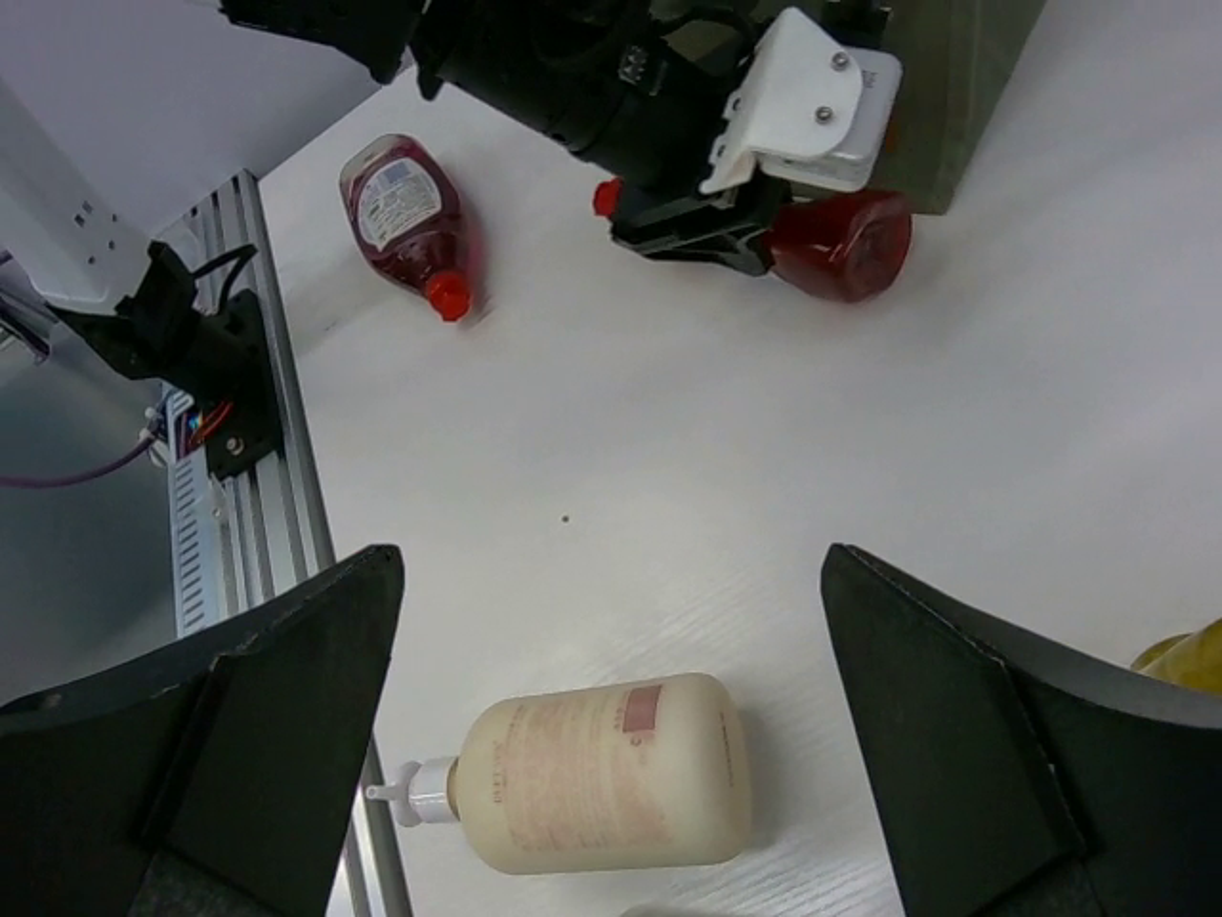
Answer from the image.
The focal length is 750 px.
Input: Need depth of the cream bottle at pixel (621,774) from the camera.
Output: about 294 mm
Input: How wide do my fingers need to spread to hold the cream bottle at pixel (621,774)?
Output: about 72 mm
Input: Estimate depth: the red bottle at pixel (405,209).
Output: about 574 mm
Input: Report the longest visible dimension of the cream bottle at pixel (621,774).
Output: about 174 mm
